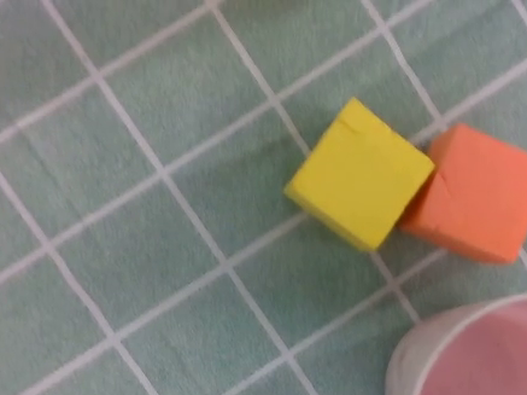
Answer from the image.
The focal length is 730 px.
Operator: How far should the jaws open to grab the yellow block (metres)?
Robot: 0.036 metres
